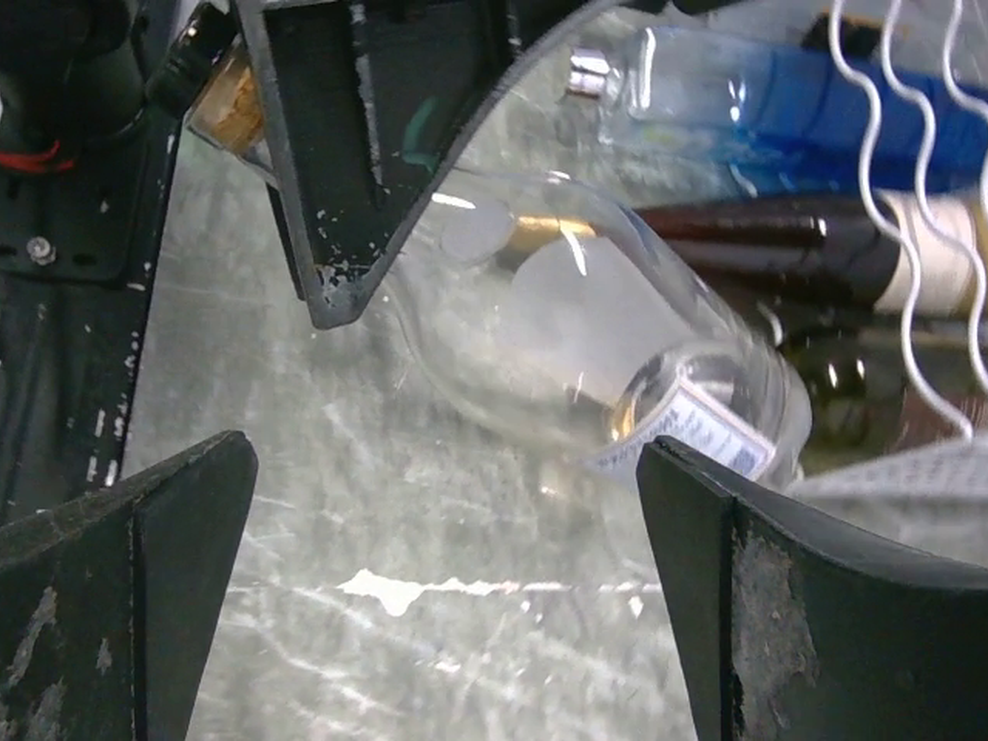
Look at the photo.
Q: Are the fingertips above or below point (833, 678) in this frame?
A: The fingertips appear above point (833, 678) in the frame.
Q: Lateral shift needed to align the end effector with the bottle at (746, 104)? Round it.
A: I'd say 0.17m to the right.
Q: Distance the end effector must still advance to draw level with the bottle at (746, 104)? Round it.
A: I'd say 0.29m.
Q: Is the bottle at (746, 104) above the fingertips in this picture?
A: Yes.
